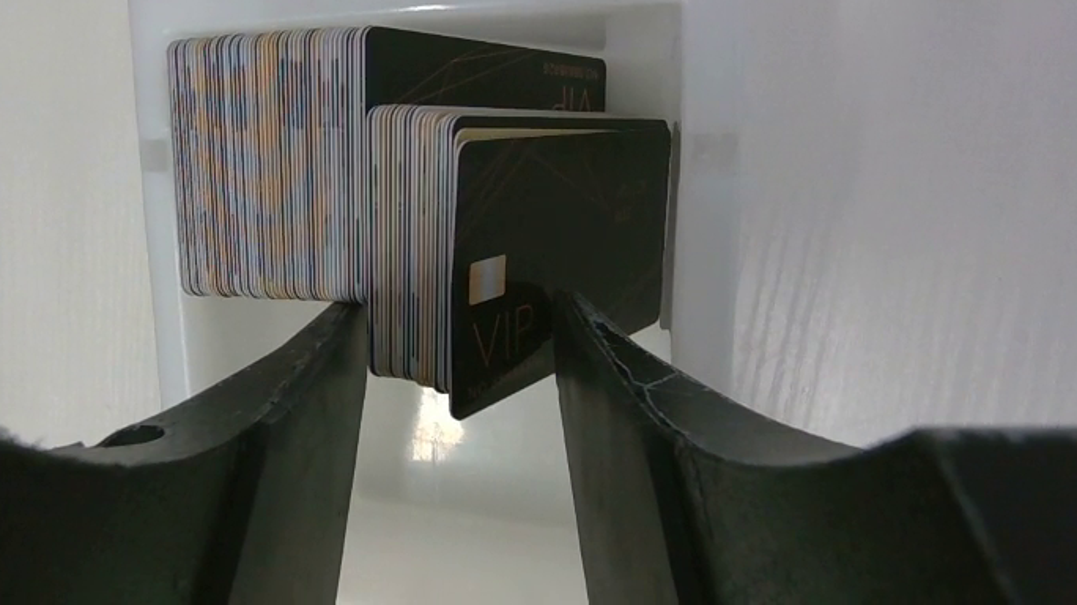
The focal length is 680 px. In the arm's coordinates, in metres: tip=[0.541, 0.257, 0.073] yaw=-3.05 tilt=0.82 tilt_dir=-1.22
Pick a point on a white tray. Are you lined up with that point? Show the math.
White tray: pixel (460, 495)
Spot straight below the gripper: (457, 305)
Offset right in the image ≈ -0.017 m
Offset up in the image ≈ -0.077 m
Image right, in the arm's axes = (cos(yaw), sin(yaw)) = (cos(-3.05), sin(-3.05)) = (-0.996, -0.091)
Image up, in the arm's axes = (-sin(yaw), cos(yaw)) = (0.091, -0.996)
Move = offset right * image right + offset up * image up = -0.017 * (-0.996, -0.091) + (-0.077) * (0.091, -0.996) = (0.010, 0.078) m
Target = tip + move = (0.541, 0.257) + (0.010, 0.078) = (0.551, 0.335) m
Distance to move = sqrt(0.010^2 + 0.078^2) = 0.079 m
Lined up (within 0.02 m)? 0.079 >= 0.02, so no
